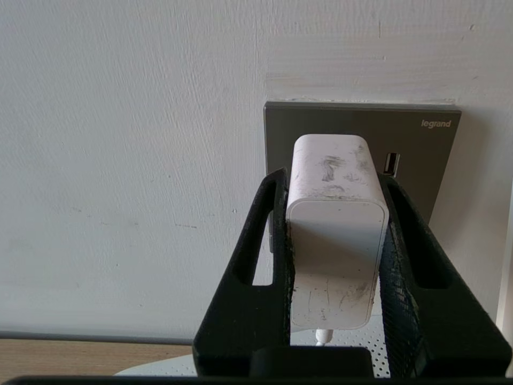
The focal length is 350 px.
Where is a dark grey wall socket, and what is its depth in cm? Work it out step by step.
Location: (418, 144)
Edges: (263, 110), (445, 166)
Size in the image = √((445 - 263)² + (166 - 110)²) = 190 px
Actual size ≈ 9.1 cm
Depth = focal length · actual size / size in the image = 350 · 9.1 / 190 = 16.8 cm
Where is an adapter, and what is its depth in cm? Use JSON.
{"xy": [334, 235], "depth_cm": 10.1}
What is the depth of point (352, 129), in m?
0.160
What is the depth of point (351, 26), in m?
0.144
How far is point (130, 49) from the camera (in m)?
0.153
